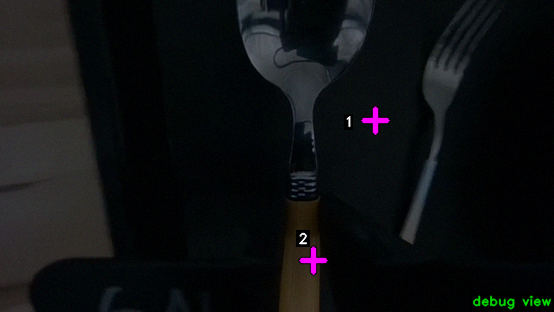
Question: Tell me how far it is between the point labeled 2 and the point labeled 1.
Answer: roughly 7 centimetres

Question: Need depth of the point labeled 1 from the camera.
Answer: About 13 centimetres from the camera.

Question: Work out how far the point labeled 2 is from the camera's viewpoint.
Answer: The point labeled 2 sits about 10 centimetres away.

